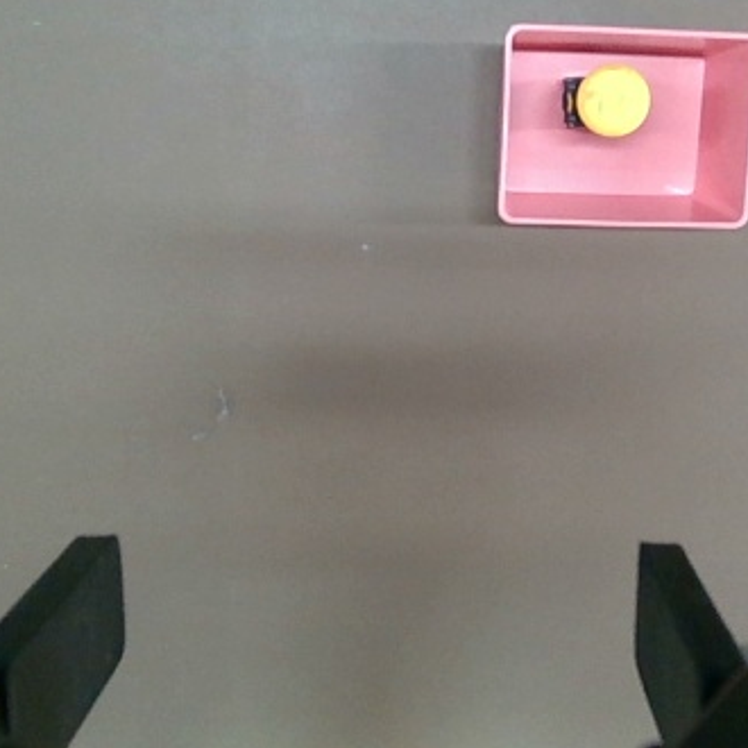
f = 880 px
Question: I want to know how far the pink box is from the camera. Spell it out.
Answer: five hundred sixty-one millimetres

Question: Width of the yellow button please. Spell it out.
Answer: thirty-nine millimetres

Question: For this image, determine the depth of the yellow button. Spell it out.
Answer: four hundred sixty-nine millimetres

